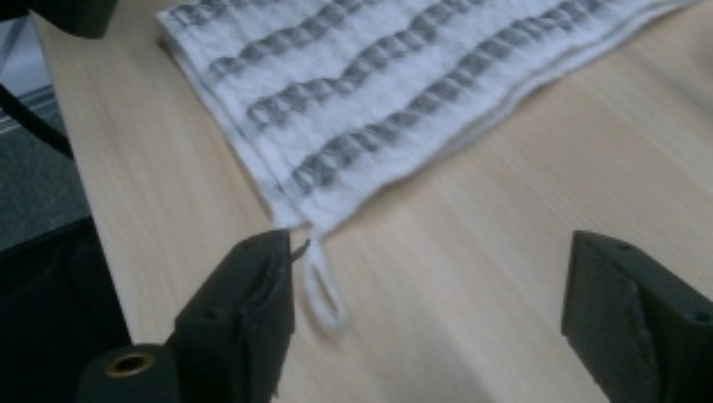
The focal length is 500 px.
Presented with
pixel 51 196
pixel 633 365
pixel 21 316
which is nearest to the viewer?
pixel 633 365

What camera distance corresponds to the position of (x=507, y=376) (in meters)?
0.137

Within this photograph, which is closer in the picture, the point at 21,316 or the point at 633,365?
the point at 633,365

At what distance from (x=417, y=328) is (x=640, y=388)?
79 mm

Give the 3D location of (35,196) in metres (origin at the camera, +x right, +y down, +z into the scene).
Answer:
(-0.635, -0.008, 1.026)

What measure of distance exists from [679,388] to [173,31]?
0.228 meters

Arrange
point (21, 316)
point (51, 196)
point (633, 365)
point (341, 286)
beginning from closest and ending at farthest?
point (633, 365) < point (341, 286) < point (21, 316) < point (51, 196)

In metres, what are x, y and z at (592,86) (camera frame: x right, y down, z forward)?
(0.097, -0.047, 0.202)

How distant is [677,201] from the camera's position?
166 mm

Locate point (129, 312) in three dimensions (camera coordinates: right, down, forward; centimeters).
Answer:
(-7.1, 3.5, 15.9)

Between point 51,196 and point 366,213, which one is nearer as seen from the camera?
point 366,213

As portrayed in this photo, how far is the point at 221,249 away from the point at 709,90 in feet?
0.653

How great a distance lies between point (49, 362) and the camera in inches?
10.30

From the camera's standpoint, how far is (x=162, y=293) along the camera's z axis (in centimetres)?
16.2

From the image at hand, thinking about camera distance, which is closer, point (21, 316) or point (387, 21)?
point (387, 21)

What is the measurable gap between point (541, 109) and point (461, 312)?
0.094 m

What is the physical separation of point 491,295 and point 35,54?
4.697 feet

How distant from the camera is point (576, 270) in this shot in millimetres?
98

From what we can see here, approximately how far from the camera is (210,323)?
6.8 centimetres

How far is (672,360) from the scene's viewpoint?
66mm

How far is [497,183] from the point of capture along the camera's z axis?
0.176 meters

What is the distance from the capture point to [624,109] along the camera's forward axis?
0.193 metres
